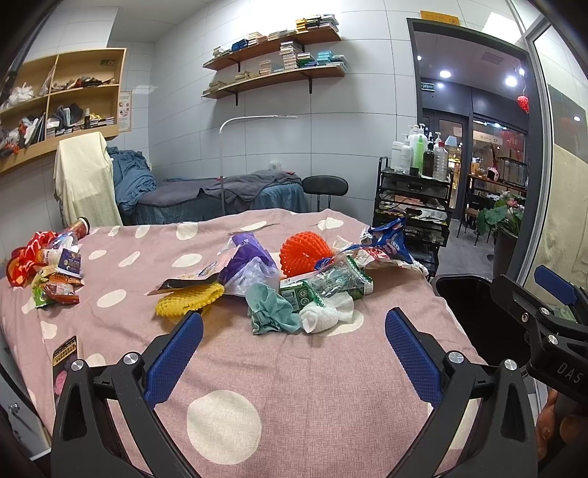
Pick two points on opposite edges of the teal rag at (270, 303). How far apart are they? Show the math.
Physical size ≈ 5.2 cm
Endpoints: (268, 287), (276, 331)
Size in the image = √((276 - 268)² + (331 - 287)²) = 45 px
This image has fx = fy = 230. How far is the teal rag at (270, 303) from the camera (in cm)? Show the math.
Depth = focal length × physical size / size in the image = 230 × 5.2 / 45 = 26.6 cm
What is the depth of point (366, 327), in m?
0.237
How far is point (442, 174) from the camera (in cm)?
81.3
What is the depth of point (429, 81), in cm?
287.0
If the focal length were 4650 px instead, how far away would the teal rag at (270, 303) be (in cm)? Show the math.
Depth = focal length × physical size / size in the image = 4650 × 5.2 / 45 = 537.3 cm
